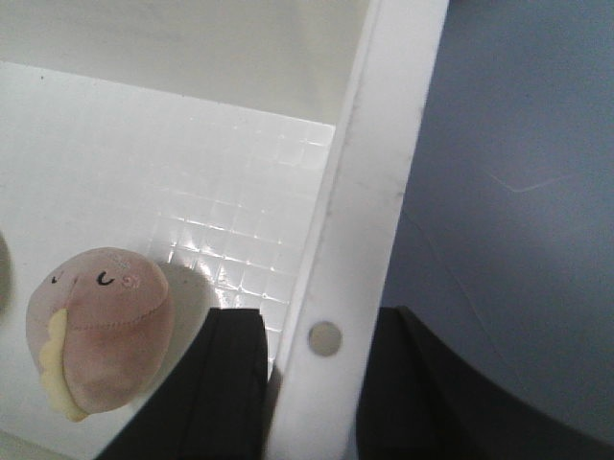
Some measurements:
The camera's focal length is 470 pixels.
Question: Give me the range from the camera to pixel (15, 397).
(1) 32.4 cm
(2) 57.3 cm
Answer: (1) 32.4 cm

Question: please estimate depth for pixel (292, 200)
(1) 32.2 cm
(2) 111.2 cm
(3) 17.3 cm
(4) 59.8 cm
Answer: (1) 32.2 cm

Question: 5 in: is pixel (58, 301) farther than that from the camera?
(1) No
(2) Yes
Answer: (2) Yes

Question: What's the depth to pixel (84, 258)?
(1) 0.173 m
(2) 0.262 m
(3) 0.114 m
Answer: (2) 0.262 m

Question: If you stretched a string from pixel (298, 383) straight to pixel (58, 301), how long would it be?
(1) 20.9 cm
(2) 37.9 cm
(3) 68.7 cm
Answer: (1) 20.9 cm

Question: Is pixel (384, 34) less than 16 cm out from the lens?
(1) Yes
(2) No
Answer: (1) Yes

